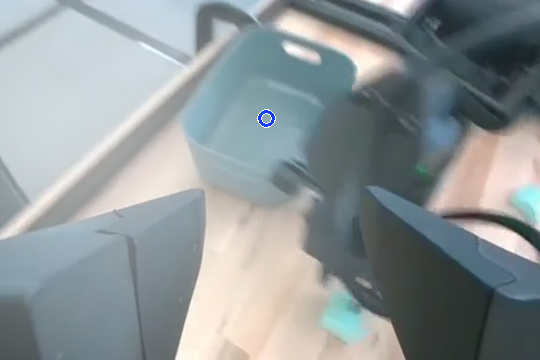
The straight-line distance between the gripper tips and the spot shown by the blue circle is 0.413 m.
